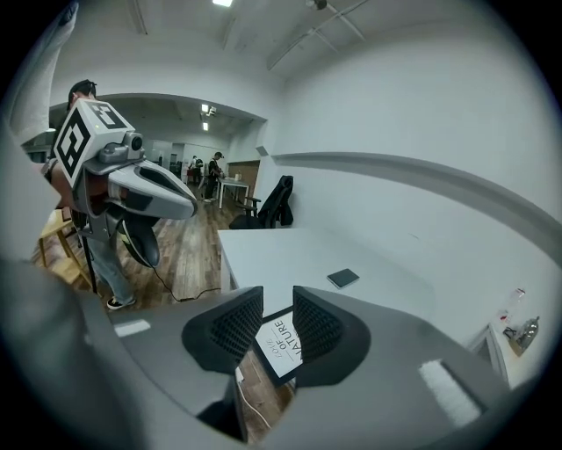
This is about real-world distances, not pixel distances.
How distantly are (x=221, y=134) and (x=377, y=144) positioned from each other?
6747 millimetres

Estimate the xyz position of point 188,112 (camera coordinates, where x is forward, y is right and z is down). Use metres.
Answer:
(4.134, -4.033, -4.884)

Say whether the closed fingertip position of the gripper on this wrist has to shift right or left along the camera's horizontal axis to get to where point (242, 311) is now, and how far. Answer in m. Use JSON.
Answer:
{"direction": "left", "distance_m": 0.019}

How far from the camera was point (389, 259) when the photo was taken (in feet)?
2.746

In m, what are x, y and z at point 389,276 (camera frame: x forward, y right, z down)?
(0.597, 0.621, 0.300)

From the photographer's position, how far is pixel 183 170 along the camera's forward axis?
4972 millimetres

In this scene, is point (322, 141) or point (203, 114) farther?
point (203, 114)

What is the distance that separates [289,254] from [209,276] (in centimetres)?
113.9

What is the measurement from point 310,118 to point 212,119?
19.010 feet

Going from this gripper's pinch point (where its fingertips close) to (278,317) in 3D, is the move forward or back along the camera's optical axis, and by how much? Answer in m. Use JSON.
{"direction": "forward", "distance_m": 0.199}

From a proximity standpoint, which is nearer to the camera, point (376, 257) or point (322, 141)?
point (376, 257)

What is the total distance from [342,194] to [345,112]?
33.59 inches

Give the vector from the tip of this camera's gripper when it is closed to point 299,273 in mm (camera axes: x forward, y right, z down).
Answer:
(416, 86, 154)

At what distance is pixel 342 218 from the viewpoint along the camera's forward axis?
1264 millimetres

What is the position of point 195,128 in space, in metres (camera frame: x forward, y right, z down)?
(4.650, -3.818, -4.292)

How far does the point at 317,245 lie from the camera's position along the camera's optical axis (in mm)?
817

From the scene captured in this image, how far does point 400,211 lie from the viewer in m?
0.809

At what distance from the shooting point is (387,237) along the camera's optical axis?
89.1cm

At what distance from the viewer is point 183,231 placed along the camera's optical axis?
6.589 feet

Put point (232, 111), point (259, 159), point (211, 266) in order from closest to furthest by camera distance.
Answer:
point (211, 266) → point (232, 111) → point (259, 159)

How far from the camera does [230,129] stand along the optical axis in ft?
17.603

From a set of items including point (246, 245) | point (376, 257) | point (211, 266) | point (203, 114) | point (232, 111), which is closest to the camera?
point (246, 245)

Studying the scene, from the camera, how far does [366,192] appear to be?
3.453ft

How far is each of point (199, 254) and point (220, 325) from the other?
1896 mm

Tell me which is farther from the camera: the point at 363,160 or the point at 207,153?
the point at 207,153

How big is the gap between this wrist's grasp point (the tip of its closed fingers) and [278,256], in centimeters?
51.9

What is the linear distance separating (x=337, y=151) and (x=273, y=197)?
94.9 cm
